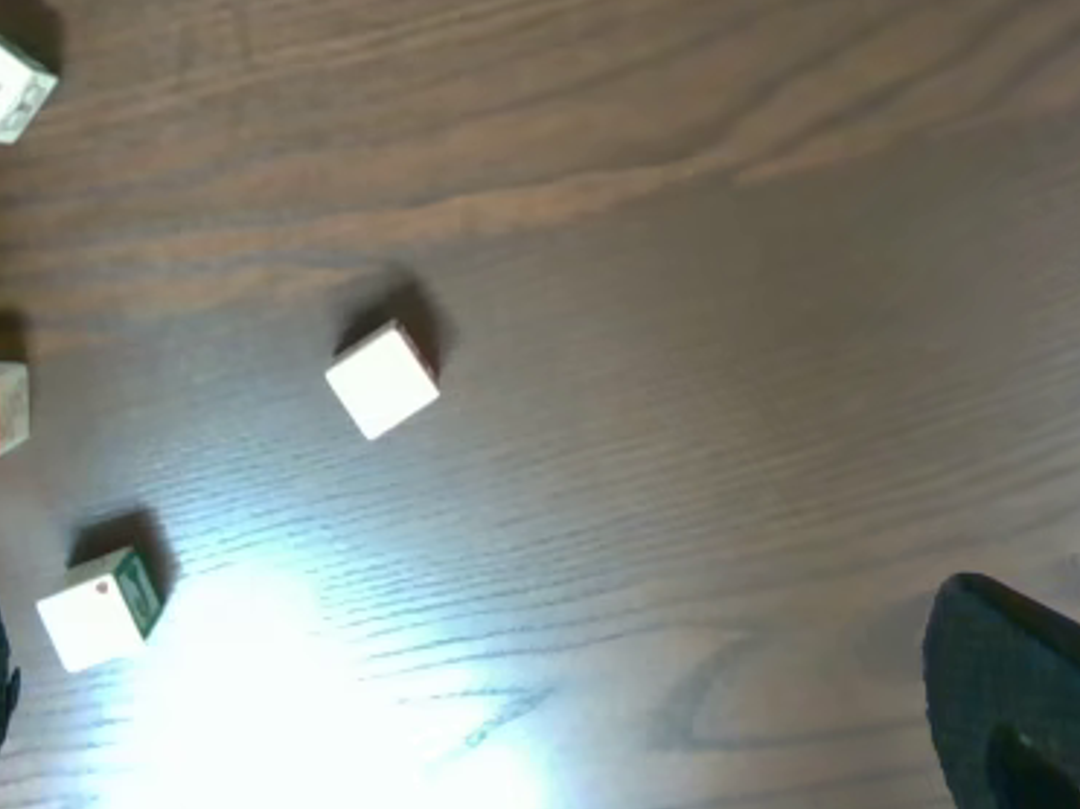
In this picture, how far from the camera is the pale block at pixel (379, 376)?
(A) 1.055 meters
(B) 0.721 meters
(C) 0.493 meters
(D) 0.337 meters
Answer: (D) 0.337 meters
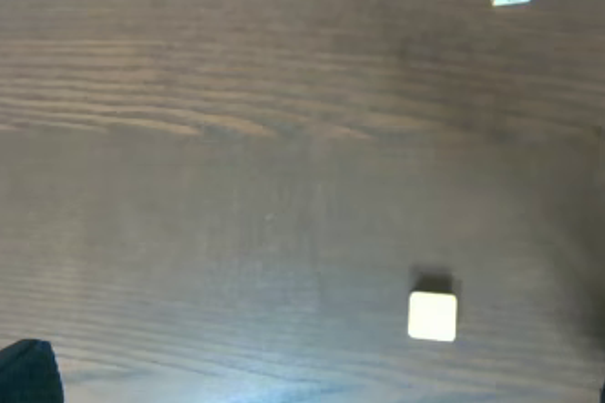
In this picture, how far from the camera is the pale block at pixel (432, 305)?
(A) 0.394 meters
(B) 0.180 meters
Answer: (A) 0.394 meters
